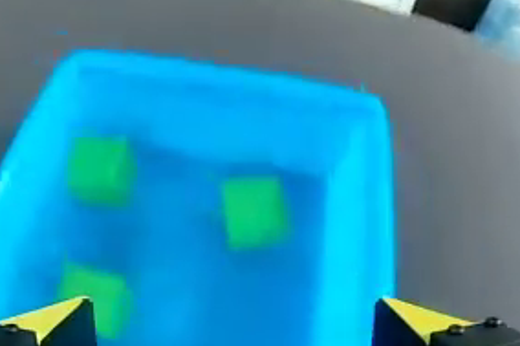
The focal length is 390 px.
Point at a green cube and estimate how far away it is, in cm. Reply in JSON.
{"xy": [255, 200], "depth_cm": 19.2}
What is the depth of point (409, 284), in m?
0.208
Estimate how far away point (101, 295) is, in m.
0.162
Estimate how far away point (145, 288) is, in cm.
19.3
